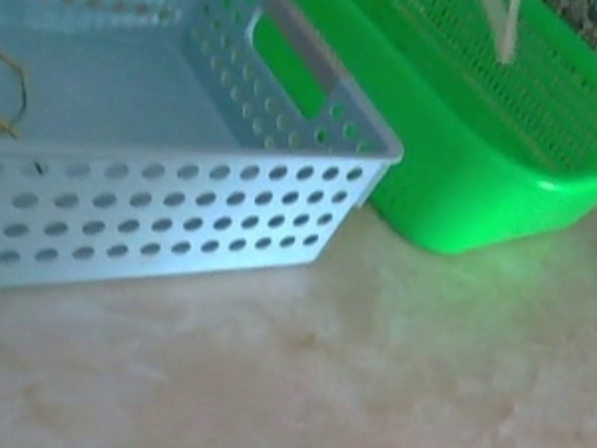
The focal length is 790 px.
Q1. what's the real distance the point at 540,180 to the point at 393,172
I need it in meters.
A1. 0.092 meters

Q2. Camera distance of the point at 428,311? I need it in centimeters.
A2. 44.4 centimeters

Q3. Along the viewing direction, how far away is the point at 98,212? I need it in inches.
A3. 12.5 inches

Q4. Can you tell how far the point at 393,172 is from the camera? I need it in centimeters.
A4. 46.2 centimeters

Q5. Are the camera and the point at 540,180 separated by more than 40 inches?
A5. No

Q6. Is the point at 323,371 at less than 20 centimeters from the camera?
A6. No

